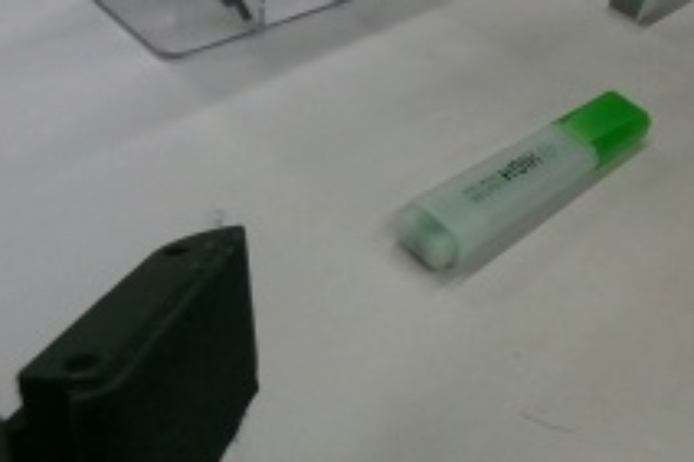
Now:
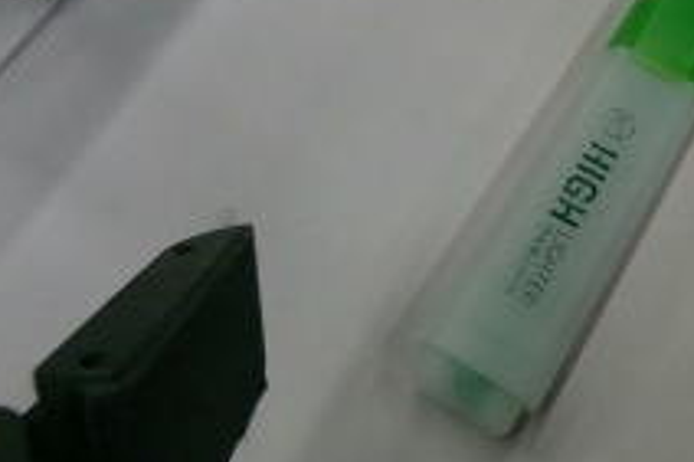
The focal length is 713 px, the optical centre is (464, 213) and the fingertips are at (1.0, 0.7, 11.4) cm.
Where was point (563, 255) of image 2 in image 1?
[498, 189]
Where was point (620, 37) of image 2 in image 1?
[557, 121]
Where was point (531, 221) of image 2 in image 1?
[485, 172]
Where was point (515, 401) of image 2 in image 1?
[455, 243]
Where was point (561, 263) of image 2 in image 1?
[496, 192]
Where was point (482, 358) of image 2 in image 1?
[441, 215]
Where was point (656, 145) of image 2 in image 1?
[565, 166]
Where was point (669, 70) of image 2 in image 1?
[581, 136]
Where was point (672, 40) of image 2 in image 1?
[586, 127]
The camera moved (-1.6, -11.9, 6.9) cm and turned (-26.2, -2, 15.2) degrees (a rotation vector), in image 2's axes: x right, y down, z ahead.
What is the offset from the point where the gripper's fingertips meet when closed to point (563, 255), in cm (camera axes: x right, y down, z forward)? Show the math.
Same point in image 1: (498, 189)
Lens distortion: small
With the camera's turn undone = (498, 189) rotated by (26.2, 2, -15.2) degrees = (473, -178)
Shift in y = -178 - 255 = -433 px
Pixels from centre = -178 - 213 = -391 px
Depth = (focal length · move down - pixels from centre · move ahead) / shift = (713 · (-11.9) - (-391) · 6.9) / (-433) = (-8484.7 - (-2697.9)) / (-433) = -5786.8 / (-433) = 13.4 cm
Right of the camera = (x - centre x) · depth / focal length = (563 - 464) · 13.4 / 713 = 1.9 cm
Down from the camera = (y - centre y) · depth / focal length = (255 - 213) · 13.4 / 713 = 0.8 cm
From the fingertips = (right, down, depth) - fingertips = (1.9, 0.8, 13.4) - (1.0, 0.7, 11.4) = (0.9, 0.1, 2.0) cm
Between the fingers? no
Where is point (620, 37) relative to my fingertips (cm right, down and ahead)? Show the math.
Same point in image 1: (557, 121)
Lens distortion: small
With the camera's turn undone = (557, 121) rotated by (26.2, 2, -15.2) degrees = (521, -289)
Shift in y = -289 - 37 = -326 px
Pixels from centre = -289 - 213 = -502 px
Depth = (focal length · move down - pixels from centre · move ahead) / shift = (713 · (-11.9) - (-502) · 6.9) / (-326) = (-8484.7 - (-3463.8)) / (-326) = -5020.9 / (-326) = 15.4 cm
Right of the camera = (x - centre x) · depth / focal length = (620 - 464) · 15.4 / 713 = 3.4 cm
Down from the camera = (y - centre y) · depth / focal length = (37 - 213) · 15.4 / 713 = -3.8 cm
From the fingertips = (right, down, depth) - fingertips = (3.4, -3.8, 15.4) - (1.0, 0.7, 11.4) = (2.4, -4.5, 4.0) cm
Between the fingers? no
